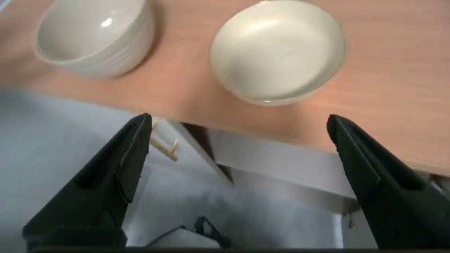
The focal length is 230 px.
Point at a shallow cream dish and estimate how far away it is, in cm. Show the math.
Location: (278, 50)
Edges: (219, 80), (336, 21)
Apparent size = √((336 - 219)² + (80 - 21)²) = 131 px
True size ≈ 15.7 cm
Depth = focal length · true size / apparent size = 230 · 15.7 / 131 = 27.6 cm
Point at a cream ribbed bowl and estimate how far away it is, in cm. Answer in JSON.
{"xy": [95, 34], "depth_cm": 33.6}
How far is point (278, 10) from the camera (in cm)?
31.0
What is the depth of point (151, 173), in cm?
107.0
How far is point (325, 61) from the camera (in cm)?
27.5
